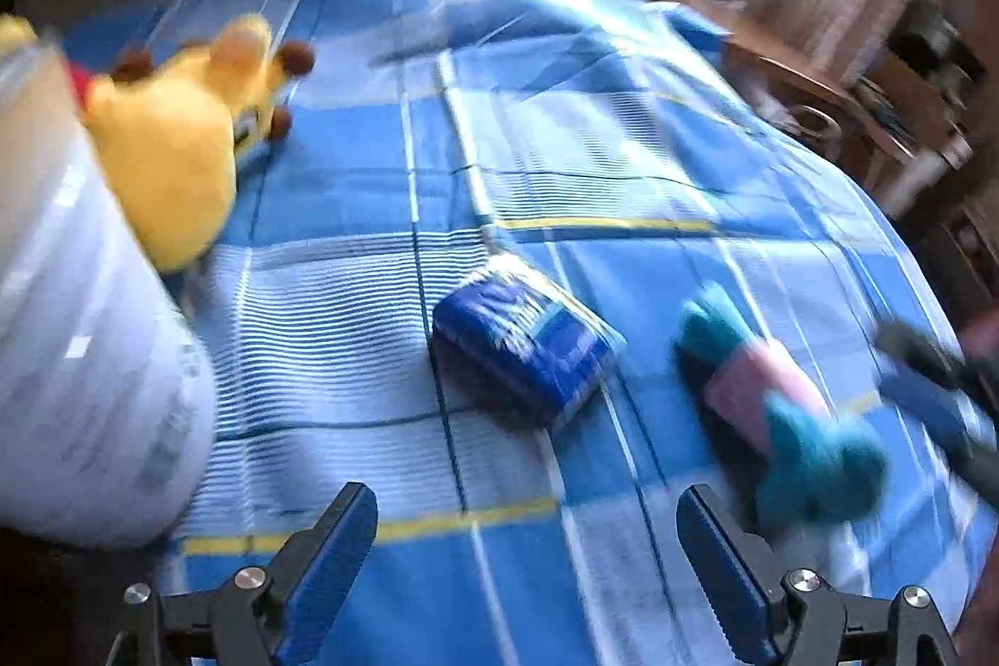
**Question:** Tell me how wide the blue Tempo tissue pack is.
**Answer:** 0.072 m

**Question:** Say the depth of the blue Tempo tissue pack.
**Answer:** 0.180 m

